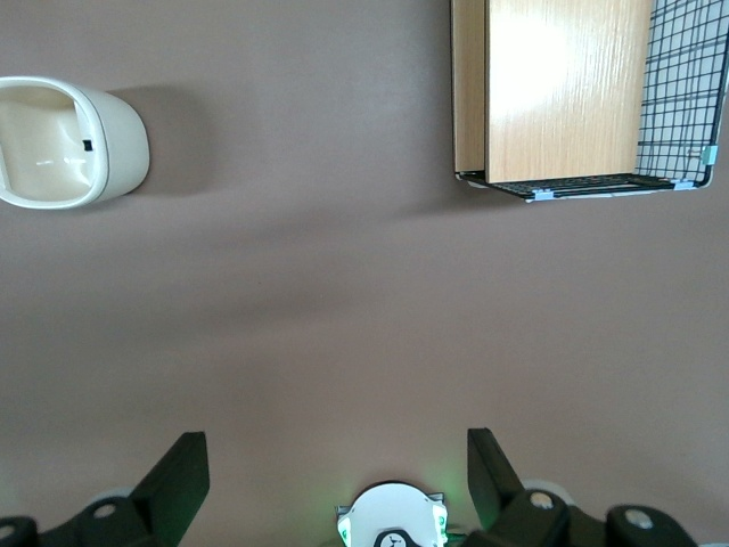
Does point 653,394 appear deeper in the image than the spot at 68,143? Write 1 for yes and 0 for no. 1
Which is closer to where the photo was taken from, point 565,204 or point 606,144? Point 606,144.
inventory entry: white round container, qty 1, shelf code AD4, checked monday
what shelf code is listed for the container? shelf code AD4
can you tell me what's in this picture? a white rounded container and a black wire basket with wood-look panels sit on a plain greyish-brown surface, with black gripper fingers and a white device with a green glow along the bottom edge.
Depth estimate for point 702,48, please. About 372 mm.
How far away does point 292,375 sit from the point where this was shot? About 677 mm.
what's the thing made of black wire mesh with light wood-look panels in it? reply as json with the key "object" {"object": "wire basket"}
